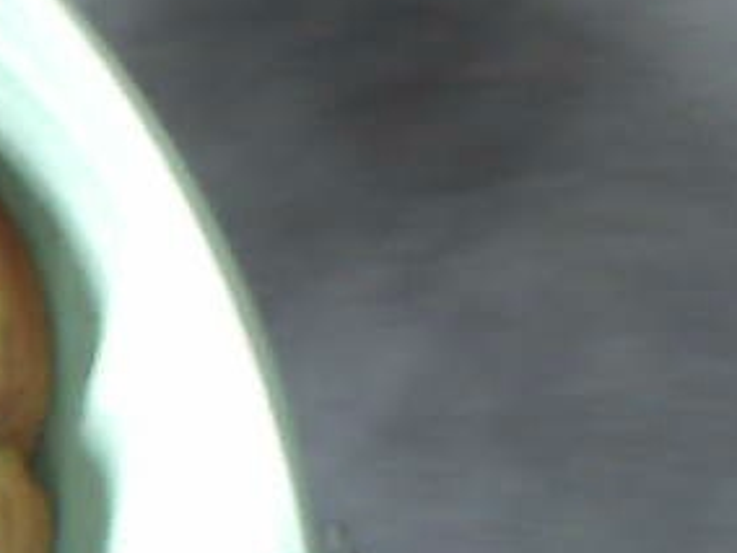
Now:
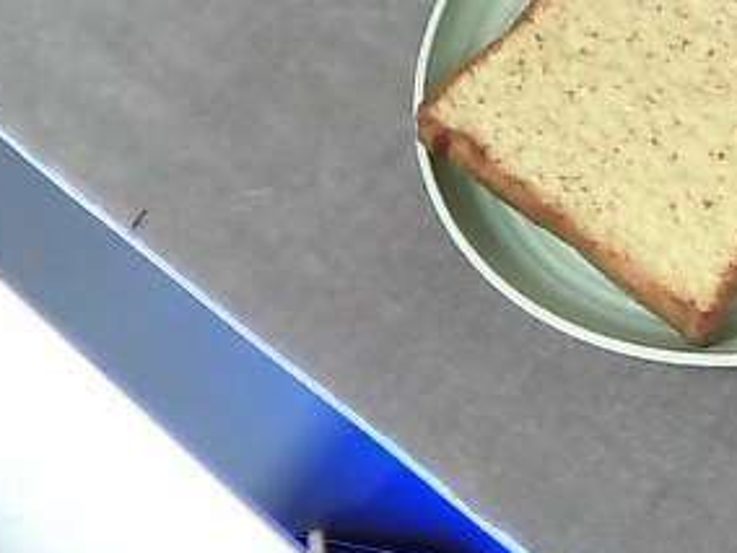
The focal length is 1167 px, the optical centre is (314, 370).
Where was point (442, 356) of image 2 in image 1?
out of view
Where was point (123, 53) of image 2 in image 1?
out of view
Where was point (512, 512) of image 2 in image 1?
out of view
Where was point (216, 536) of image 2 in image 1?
out of view
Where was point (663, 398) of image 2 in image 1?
out of view
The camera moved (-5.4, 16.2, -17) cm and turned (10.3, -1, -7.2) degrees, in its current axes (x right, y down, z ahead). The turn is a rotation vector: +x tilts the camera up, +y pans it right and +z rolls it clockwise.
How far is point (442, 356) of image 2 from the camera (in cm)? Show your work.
In image 1: out of view, so can't triangulate
Depth by eye: about 38.9 cm
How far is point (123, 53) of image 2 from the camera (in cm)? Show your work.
In image 1: out of view, so can't triangulate
Depth by eye: about 47.6 cm
